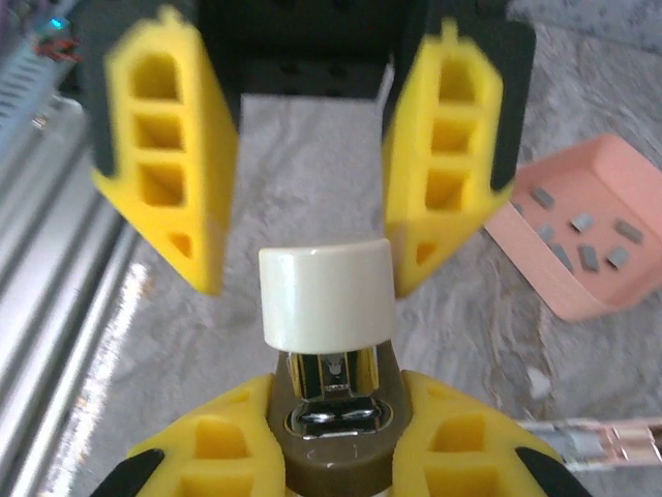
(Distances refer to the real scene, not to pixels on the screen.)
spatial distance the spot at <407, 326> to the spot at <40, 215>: 26.2 centimeters.
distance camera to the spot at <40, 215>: 27.1 centimeters.
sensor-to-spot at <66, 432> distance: 21.2 centimeters.
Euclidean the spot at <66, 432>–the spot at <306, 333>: 21.9 centimeters.
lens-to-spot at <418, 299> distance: 29.9 centimeters.
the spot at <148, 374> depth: 23.5 centimeters.
